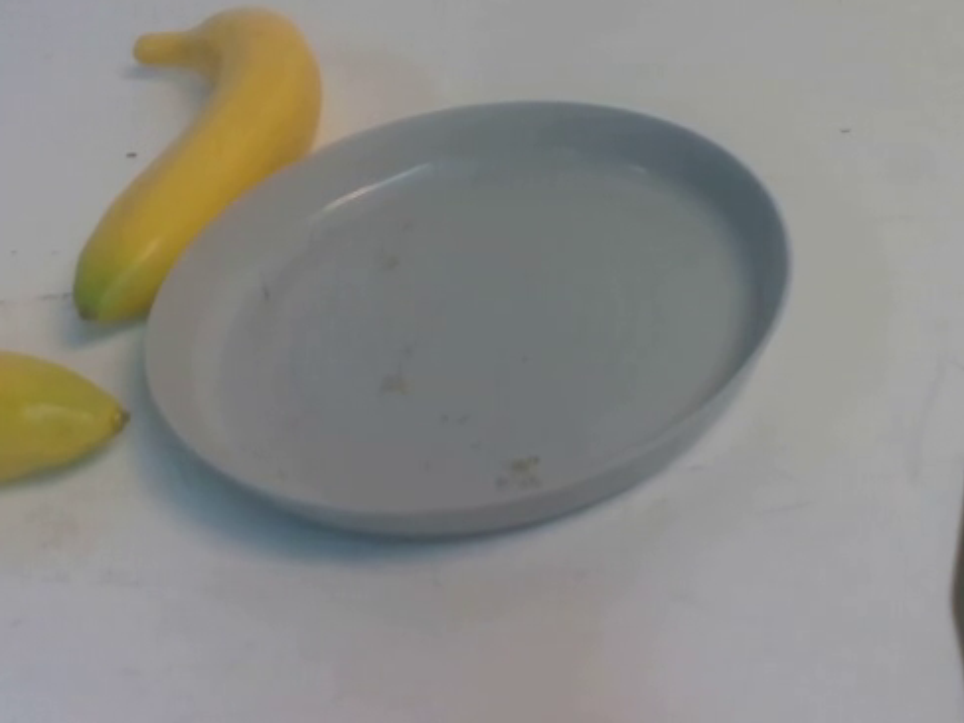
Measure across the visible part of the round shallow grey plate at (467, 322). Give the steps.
Real span ≈ 18.8 cm
Opposite edges: (149, 380), (787, 260)
Span in pixels = √((787 - 149)² + (380 - 260)²) = 649 px
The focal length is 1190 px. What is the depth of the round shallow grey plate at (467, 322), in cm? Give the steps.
Distance from the camera = focal length × real span / span in pixels = 1190 × 18.8 / 649 = 34.5 cm
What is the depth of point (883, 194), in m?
0.392
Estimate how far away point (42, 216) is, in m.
0.439
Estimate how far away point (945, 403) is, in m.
0.317
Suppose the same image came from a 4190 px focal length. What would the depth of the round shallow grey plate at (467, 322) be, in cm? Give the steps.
Distance from the camera = focal length × real span / span in pixels = 4190 × 18.8 / 649 = 121.4 cm
